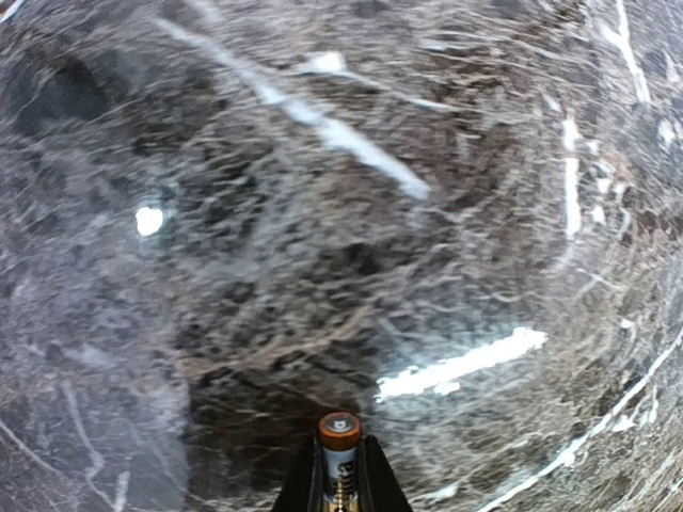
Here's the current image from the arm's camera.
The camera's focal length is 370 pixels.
Taking depth into account, what's the distance between pixel (476,284) and pixel (291,348), in mm? Digits only.
53
Pixel (177,353) and pixel (178,383): distance, in mm? Digits only.
9
If I'm looking through this camera, how far away is pixel (193,216), in mm? Digits only.
83
